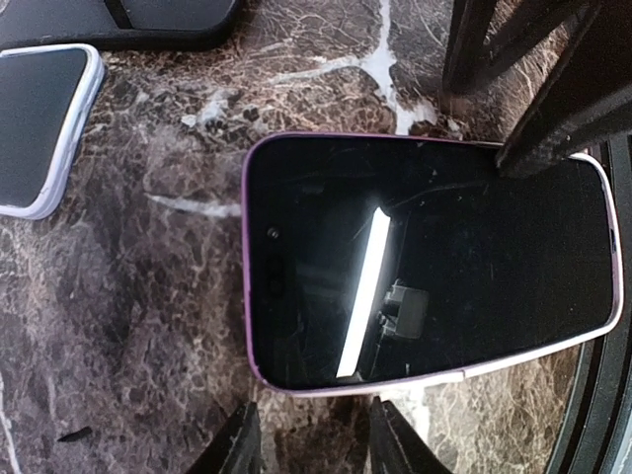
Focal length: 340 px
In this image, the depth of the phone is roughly 9.3 cm.
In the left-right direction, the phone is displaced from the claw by 3.1 cm right.
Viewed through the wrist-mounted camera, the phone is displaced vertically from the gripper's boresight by 4.4 cm up.
